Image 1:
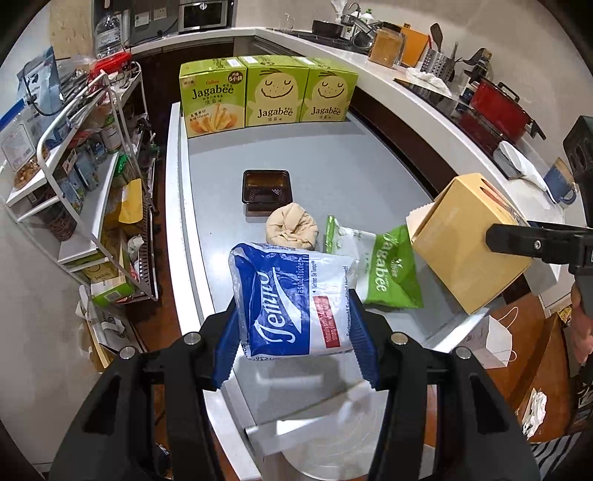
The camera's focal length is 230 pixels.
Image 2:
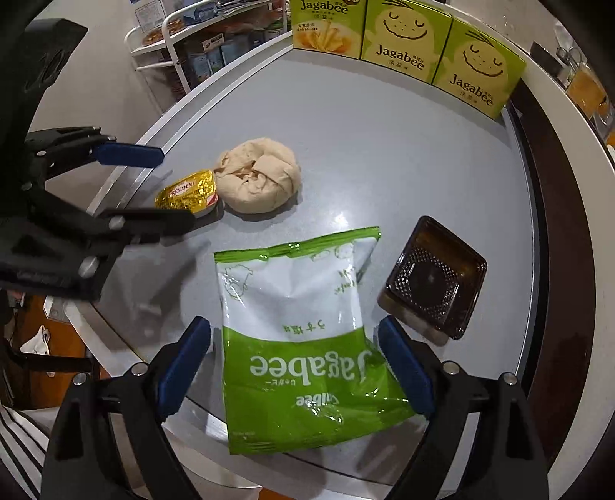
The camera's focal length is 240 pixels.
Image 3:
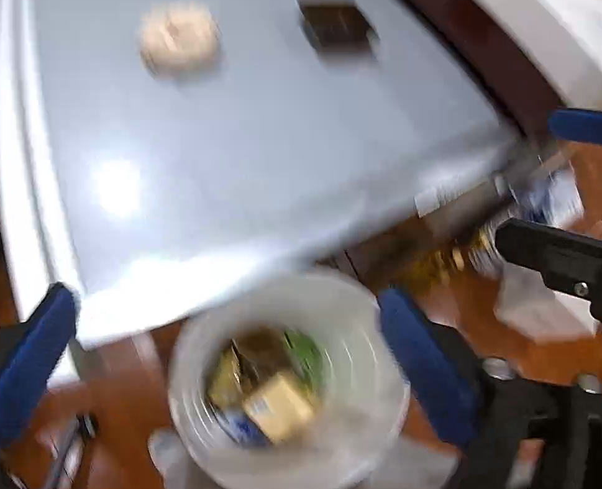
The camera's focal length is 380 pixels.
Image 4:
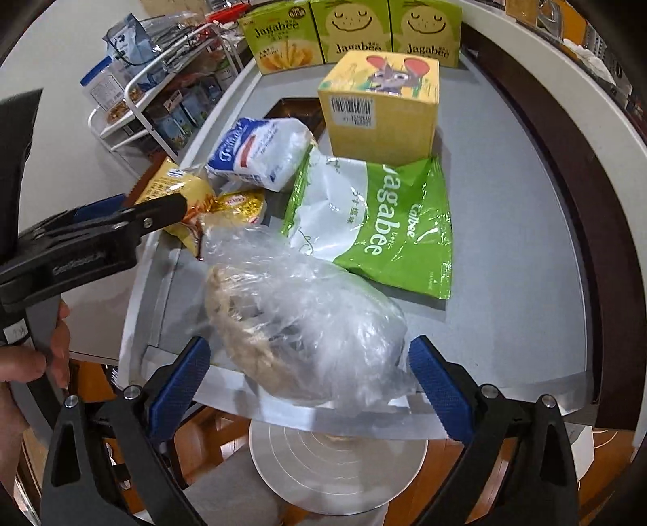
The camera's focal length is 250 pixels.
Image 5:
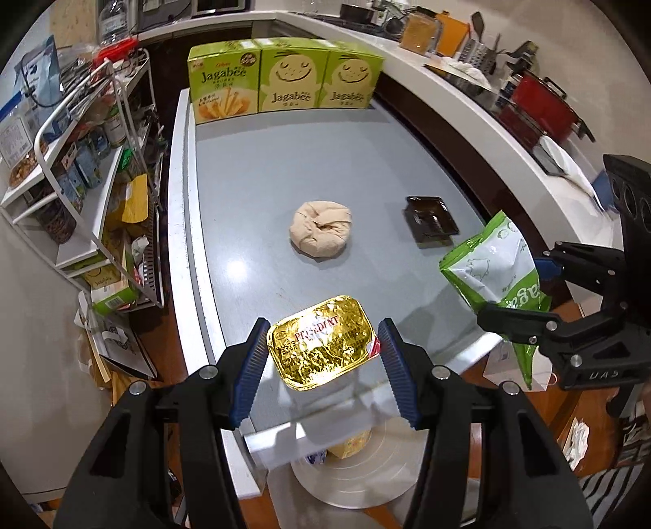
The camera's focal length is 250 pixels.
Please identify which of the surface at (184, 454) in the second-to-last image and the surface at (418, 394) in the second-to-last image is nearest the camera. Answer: the surface at (418, 394) in the second-to-last image
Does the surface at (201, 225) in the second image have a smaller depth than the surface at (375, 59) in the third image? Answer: yep
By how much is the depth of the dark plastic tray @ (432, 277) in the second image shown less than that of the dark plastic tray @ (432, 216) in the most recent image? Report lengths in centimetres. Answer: 14.3 centimeters
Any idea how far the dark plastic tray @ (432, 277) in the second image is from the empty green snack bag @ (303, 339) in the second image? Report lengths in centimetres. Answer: roughly 8.3 centimeters
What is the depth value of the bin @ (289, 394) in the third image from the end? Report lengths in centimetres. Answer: roughly 51.0 centimeters
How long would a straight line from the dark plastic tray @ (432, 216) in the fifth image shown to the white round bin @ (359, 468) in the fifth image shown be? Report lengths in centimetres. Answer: roughly 52.4 centimeters
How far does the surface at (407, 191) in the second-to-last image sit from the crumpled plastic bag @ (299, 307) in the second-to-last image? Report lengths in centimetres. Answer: roughly 10.3 centimeters
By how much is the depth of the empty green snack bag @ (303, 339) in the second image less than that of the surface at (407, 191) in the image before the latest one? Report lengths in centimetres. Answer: 3.2 centimeters
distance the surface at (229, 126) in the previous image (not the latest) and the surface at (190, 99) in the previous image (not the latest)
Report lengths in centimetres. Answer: roughly 55.5 centimeters
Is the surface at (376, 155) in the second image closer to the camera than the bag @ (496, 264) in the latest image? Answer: nope
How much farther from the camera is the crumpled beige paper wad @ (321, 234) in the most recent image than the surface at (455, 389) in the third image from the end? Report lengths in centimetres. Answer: 13.7 centimeters
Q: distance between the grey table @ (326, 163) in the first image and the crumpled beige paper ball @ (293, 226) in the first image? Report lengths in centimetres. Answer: roughly 15.4 centimeters
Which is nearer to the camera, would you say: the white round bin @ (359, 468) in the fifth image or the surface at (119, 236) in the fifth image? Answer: the white round bin @ (359, 468) in the fifth image
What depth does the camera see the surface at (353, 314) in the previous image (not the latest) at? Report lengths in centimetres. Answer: roughly 9.8 centimeters
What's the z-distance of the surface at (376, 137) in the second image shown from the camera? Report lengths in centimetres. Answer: roughly 17.4 centimeters
